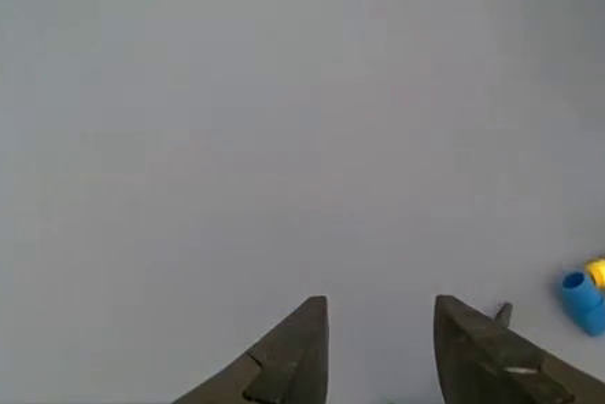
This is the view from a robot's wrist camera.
Prompt: If the wrist turned the camera toward the blue cap at (585,304), would it be turning right or left?
Response: right

Prompt: Scanning the photo from its right edge to its left, does the centre come after or before the blue cap at (585,304)?
Response: after

